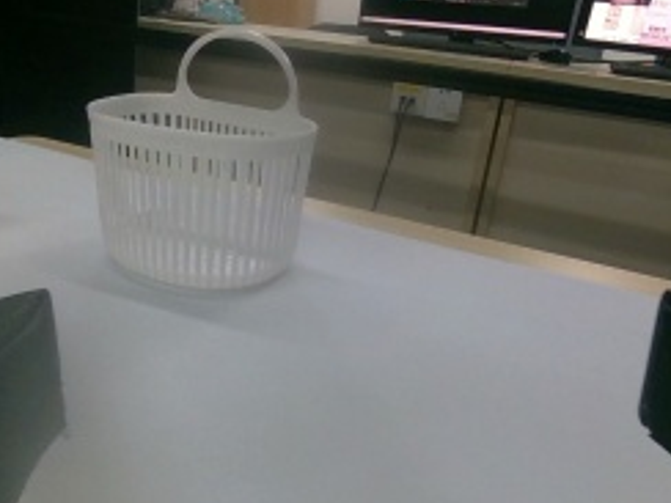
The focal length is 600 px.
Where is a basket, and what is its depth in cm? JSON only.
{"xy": [202, 188], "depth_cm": 32.0}
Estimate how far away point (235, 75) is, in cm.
162.3
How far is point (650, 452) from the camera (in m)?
0.249
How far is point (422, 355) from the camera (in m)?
0.305
